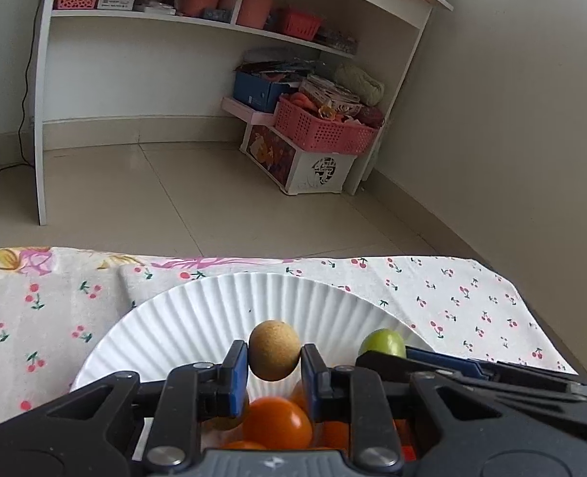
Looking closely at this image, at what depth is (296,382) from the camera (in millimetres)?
189

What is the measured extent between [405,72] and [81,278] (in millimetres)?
1074

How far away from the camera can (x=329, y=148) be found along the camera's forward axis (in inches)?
41.31

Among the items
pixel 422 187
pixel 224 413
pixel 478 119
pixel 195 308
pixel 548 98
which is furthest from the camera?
pixel 422 187

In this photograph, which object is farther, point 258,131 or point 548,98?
point 258,131

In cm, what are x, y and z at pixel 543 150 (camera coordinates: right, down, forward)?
(68.3, -25.3, 79.2)

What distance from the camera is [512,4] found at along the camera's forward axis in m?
0.746

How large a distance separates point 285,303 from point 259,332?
63mm

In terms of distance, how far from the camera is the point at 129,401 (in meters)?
0.077

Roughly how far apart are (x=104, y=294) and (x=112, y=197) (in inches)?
28.78

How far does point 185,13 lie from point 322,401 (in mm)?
1015

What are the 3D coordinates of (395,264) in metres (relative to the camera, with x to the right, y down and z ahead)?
(0.099, 0.024, 0.340)

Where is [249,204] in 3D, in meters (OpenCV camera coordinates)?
(-0.122, -0.096, 0.997)

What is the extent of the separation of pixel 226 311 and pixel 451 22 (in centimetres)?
114.9

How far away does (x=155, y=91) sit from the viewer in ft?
3.380

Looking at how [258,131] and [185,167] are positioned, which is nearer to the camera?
[185,167]

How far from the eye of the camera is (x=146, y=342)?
155 mm

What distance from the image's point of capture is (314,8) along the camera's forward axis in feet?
3.531

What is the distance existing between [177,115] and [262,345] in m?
1.141

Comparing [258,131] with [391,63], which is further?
[258,131]

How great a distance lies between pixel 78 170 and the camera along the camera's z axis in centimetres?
87.2

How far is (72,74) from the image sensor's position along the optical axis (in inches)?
32.48

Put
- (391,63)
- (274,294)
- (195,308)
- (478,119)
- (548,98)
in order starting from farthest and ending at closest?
(391,63)
(478,119)
(548,98)
(274,294)
(195,308)
